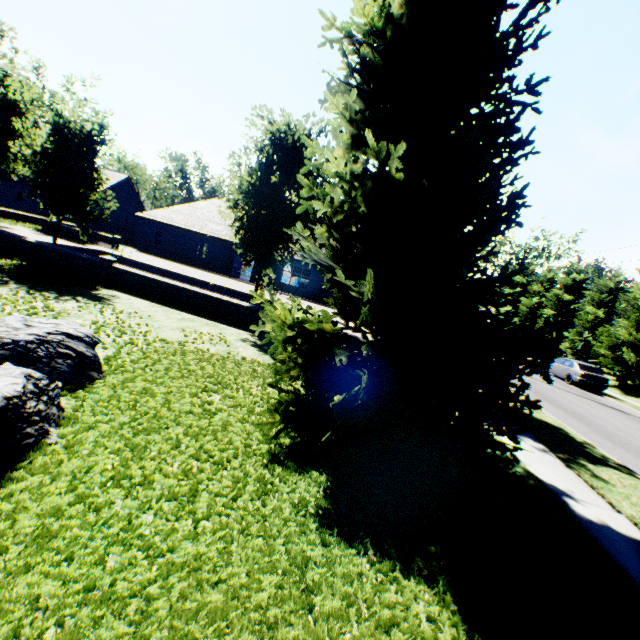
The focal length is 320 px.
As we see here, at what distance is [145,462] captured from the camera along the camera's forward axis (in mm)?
3395

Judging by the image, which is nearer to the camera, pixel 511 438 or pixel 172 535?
pixel 172 535

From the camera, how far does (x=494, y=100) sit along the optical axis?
502 cm

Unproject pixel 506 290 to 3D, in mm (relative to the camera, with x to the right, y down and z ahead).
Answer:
(26882, -4252, 46125)

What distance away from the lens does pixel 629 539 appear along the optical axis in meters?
4.47

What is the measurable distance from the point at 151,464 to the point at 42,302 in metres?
6.90

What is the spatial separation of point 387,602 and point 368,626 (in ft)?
0.87

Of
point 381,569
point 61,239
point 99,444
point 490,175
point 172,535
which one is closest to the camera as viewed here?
point 172,535

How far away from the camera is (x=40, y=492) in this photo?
2.71 meters

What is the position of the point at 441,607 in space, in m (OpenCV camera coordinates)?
(1.02, 2.41, 2.68)

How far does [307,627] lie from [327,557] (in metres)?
0.61

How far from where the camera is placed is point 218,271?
106 feet

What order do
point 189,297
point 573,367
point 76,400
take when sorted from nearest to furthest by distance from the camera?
point 76,400, point 189,297, point 573,367

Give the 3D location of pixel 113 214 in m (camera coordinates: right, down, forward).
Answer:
(-24.66, -12.60, 38.22)

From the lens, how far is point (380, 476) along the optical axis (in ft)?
14.0

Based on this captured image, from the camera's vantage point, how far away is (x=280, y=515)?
3199 mm

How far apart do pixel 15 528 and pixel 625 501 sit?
8.45 metres

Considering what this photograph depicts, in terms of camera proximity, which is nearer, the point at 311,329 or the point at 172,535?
the point at 172,535

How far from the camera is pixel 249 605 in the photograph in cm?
231

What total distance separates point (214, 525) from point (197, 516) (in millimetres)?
181

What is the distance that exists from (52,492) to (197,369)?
3628 mm

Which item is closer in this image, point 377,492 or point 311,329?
point 377,492

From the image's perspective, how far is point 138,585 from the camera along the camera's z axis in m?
2.23
